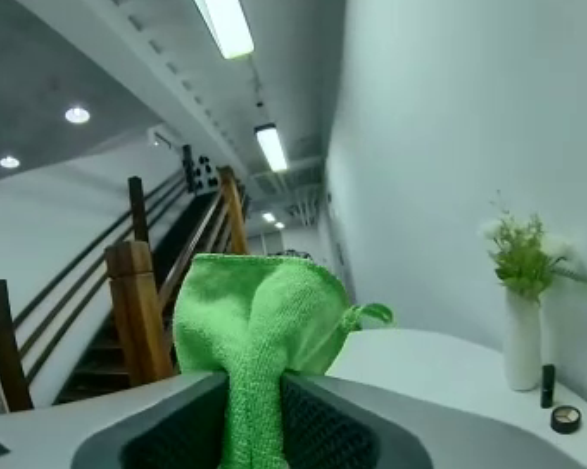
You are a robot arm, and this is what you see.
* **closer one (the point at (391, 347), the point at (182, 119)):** point at (391, 347)
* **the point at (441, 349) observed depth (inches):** 26
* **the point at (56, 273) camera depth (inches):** 71
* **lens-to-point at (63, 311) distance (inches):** 68
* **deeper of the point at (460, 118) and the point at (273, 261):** point at (460, 118)
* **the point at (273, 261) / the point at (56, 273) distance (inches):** 108
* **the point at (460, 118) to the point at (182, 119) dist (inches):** 81
